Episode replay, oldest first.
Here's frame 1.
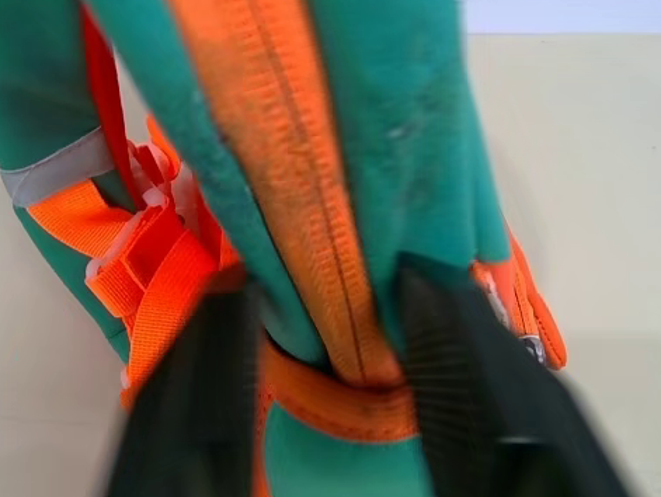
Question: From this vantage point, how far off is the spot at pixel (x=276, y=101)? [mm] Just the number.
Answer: 72

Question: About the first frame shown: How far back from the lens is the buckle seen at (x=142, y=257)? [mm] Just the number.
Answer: 159

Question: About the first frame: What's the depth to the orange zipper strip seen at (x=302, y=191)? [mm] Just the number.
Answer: 78

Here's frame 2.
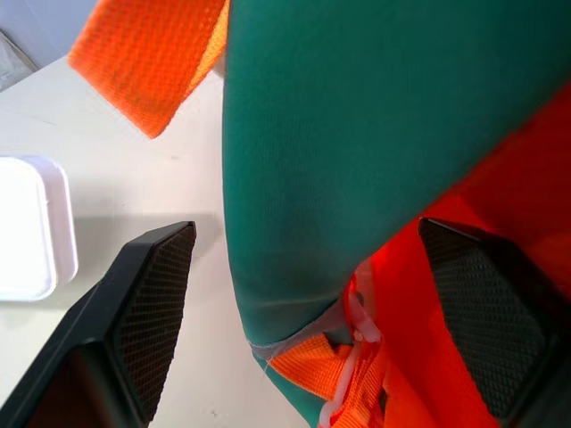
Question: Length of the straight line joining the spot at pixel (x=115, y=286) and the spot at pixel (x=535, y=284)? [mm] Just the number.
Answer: 79

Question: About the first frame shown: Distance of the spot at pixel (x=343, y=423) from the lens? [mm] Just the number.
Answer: 107

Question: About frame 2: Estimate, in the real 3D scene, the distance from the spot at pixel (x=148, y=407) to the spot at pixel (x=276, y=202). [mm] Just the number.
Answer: 49

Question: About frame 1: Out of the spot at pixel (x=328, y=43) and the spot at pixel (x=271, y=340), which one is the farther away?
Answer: spot at pixel (x=271, y=340)

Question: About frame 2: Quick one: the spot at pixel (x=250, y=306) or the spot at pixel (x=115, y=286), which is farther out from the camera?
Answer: spot at pixel (x=250, y=306)

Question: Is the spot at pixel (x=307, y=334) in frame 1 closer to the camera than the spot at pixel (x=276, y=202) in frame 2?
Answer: No.

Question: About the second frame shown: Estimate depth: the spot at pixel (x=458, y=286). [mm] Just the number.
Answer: 83

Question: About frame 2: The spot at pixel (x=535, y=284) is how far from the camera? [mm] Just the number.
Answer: 65

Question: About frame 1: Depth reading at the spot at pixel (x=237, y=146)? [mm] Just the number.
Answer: 73

